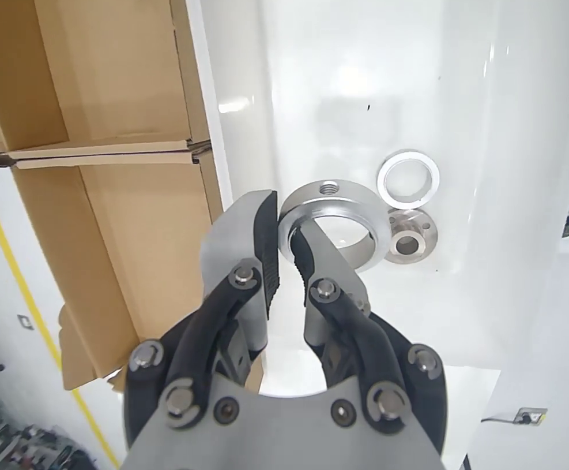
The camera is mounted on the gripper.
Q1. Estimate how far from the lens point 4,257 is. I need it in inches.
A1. Roughly 63.6 inches.

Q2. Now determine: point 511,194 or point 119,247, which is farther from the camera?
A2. Point 119,247 lies farther out.

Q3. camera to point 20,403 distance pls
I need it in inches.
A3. Roughly 98.8 inches.

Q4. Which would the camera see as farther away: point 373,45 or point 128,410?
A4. It's point 373,45.

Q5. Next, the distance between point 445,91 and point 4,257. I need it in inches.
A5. Roughly 92.9 inches in a straight line.

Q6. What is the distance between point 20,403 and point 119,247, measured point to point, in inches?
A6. 140.3 inches

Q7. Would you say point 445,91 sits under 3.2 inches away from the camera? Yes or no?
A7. No

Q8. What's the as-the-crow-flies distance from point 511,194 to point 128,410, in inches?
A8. About 11.2 inches apart.

